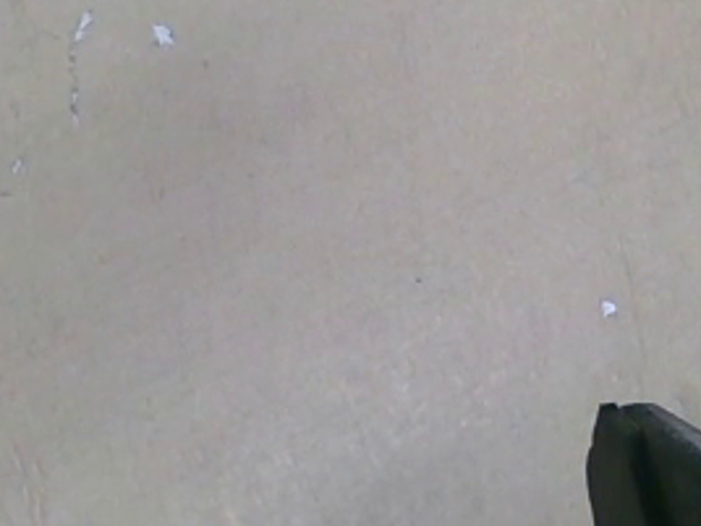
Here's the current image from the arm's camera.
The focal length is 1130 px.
farther of the point at [595, 357] and the point at [137, 208] = the point at [595, 357]
viewer distance to the point at [228, 17] = 31.2 cm
camera-to-point at [275, 427] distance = 31.9 cm
the point at [27, 234] camera range = 29.1 cm
Euclidean distance the point at [302, 409] to the point at [158, 401] = 4.2 cm
the point at [302, 409] depth estimate = 32.2 cm
camera-to-point at [158, 401] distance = 30.5 cm
